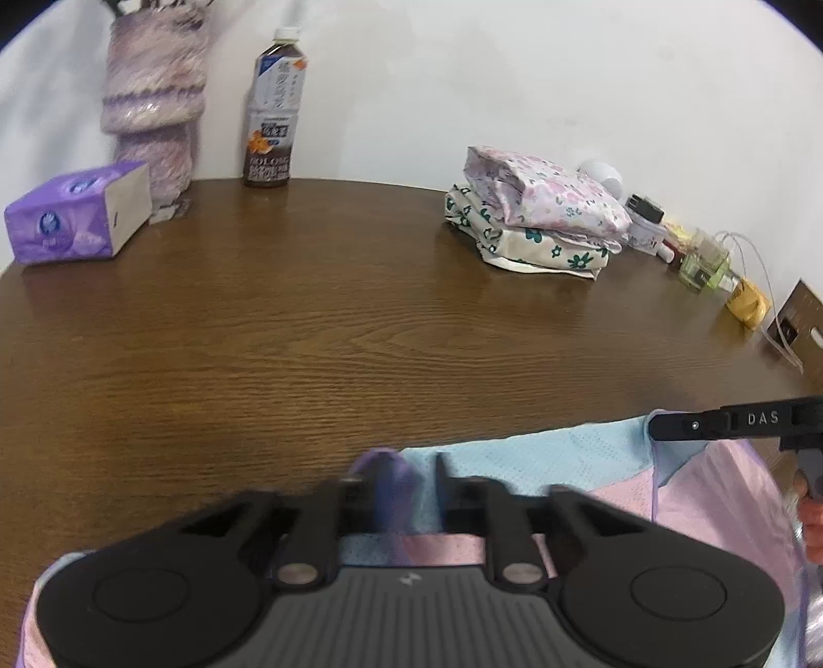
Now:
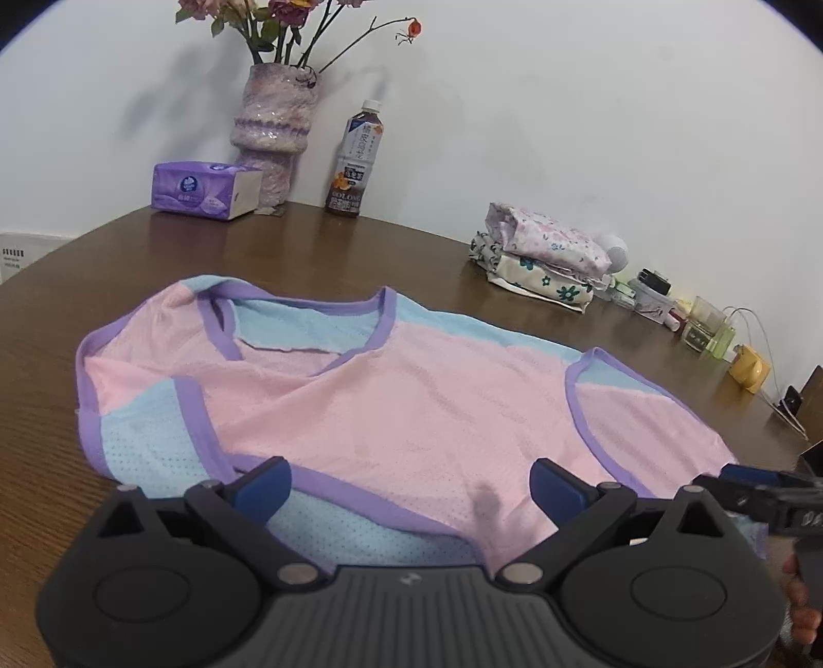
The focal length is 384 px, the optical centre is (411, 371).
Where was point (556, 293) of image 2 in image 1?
[566, 263]
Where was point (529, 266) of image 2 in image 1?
[536, 238]
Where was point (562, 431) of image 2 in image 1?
hidden
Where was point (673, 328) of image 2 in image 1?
[667, 259]
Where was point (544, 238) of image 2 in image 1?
[558, 202]
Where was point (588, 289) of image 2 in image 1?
[603, 254]
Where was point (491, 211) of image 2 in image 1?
[471, 158]
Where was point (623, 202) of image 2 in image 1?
[612, 123]
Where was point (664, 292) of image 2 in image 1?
[657, 220]
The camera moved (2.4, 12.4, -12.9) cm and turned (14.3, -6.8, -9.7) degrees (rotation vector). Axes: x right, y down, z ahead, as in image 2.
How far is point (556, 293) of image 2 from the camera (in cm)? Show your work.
Match in image 1: (566, 263)
Lens distortion: too large to triangulate
Depth ~ 51.5 cm
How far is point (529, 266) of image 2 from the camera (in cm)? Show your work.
Match in image 1: (536, 238)
Lens distortion: too large to triangulate
Depth ~ 48.8 cm
